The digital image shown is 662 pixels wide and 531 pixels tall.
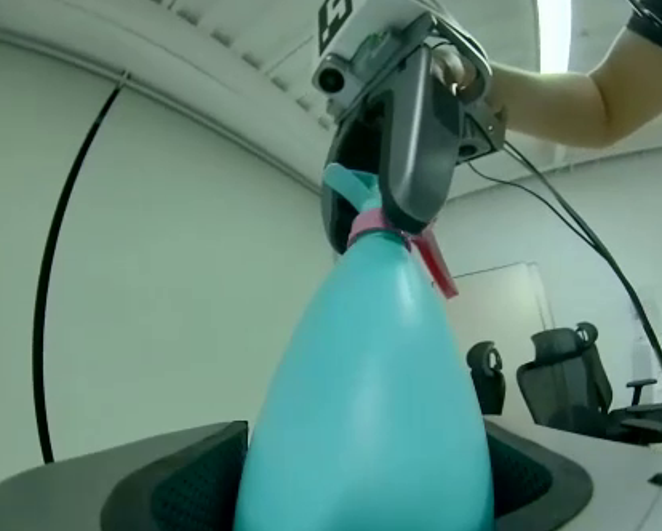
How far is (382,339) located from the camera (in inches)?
2.92

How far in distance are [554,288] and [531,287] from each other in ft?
1.033

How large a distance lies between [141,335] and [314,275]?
1.172 m

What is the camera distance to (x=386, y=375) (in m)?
0.066

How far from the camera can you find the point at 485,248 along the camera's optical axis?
218.6 cm

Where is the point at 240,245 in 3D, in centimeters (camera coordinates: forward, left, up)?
(132.1, 49.8, 11.7)

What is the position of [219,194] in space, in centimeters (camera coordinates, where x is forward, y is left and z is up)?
(129.0, 61.1, 40.1)

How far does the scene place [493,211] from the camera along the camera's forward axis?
87.78 inches

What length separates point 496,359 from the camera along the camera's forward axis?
1.049 meters

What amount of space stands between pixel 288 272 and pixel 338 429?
1.534 m

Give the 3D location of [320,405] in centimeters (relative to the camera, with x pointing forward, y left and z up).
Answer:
(6.6, 0.4, -4.2)

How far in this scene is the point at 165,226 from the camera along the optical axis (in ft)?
3.281

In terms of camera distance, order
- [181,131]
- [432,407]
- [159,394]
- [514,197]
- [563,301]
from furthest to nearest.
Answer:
[514,197] > [563,301] > [181,131] > [159,394] > [432,407]

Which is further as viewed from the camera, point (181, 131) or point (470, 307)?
point (470, 307)

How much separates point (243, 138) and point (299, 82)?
1.774 ft

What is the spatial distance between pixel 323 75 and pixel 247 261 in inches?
49.85

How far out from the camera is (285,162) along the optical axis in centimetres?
178.2

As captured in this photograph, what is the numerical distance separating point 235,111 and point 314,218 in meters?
0.953

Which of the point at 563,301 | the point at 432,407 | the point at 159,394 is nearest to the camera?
the point at 432,407

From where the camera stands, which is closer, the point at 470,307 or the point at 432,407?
the point at 432,407

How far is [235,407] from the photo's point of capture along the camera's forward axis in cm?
100.2

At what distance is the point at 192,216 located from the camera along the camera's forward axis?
112.5 centimetres

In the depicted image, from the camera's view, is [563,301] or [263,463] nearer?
[263,463]
